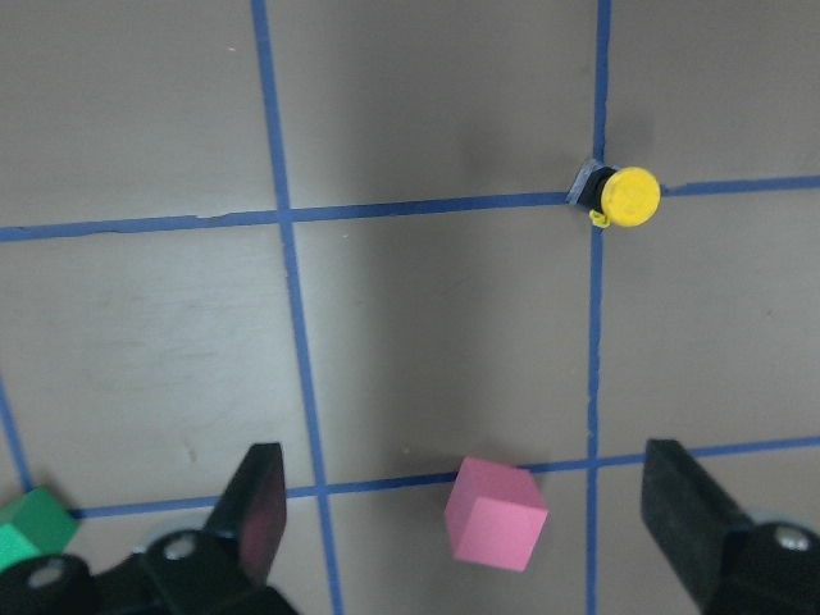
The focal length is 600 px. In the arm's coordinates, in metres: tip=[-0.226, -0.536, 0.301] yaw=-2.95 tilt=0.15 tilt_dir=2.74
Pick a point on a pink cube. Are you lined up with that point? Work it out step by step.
Pink cube: pixel (496, 513)
Going straight down, the gripper lands at: (394, 241)
Gap right in the image: about 0.069 m
Gap up in the image: about -0.204 m
Image right, in the arm's axes = (cos(yaw), sin(yaw)) = (cos(-2.95), sin(-2.95)) = (-0.982, -0.190)
Image up, in the arm's axes = (-sin(yaw), cos(yaw)) = (0.190, -0.982)
Move = gap right * image right + gap up * image up = 0.069 * (-0.982, -0.190) + (-0.204) * (0.190, -0.982) = (-0.107, 0.187) m
New position = tip + move = (-0.226, -0.536) + (-0.107, 0.187) = (-0.333, -0.349) m
Distance to move = sqrt((-0.107)^2 + 0.187^2) = 0.215 m
Lined up (within 0.02 m)? 0.215 >= 0.02, so no
